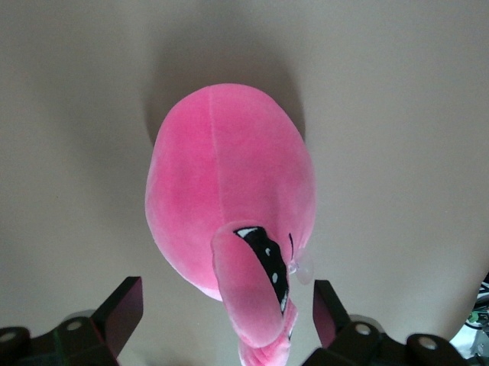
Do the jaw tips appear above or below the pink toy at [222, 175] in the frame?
below

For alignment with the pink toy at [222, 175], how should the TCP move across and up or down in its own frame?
0.1 inches left, 2.7 inches up

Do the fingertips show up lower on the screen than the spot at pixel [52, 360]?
no

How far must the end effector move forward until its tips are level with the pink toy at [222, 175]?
roughly 0.6 inches

